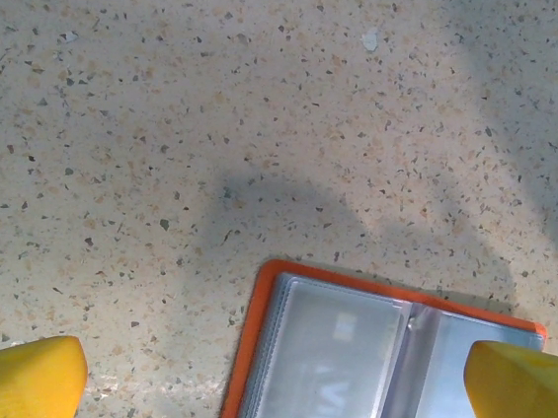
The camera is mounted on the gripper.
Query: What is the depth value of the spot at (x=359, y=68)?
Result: Approx. 16.8 cm.
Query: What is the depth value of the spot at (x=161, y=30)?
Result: Approx. 14.6 cm.
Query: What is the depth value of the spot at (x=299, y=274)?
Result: Approx. 16.2 cm.
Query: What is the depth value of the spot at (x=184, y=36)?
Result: Approx. 14.8 cm.
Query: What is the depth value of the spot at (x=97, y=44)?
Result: Approx. 14.0 cm.
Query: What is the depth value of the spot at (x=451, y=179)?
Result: Approx. 18.2 cm.
